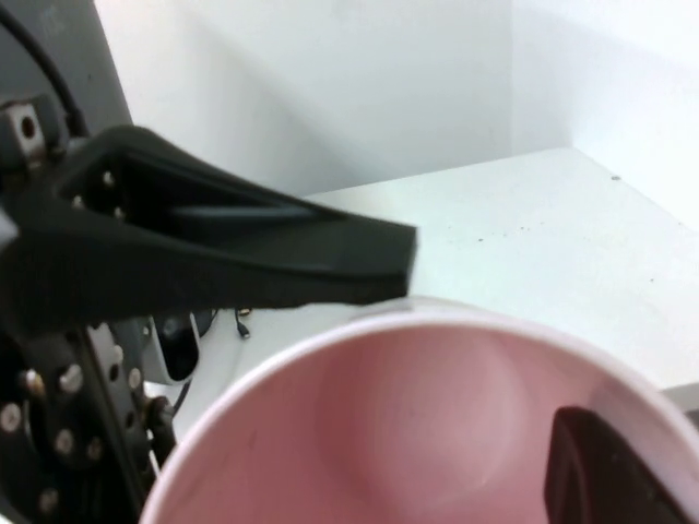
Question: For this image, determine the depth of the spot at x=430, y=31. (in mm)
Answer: 947 mm.

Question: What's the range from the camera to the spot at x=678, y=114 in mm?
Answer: 723 mm.

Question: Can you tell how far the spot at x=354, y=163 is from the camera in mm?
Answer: 1025 mm.

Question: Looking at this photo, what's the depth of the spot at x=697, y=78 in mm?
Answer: 683 mm.

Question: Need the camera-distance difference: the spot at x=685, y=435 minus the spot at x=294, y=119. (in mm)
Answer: -877 mm.

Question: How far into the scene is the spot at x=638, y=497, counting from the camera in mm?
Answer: 82 mm.

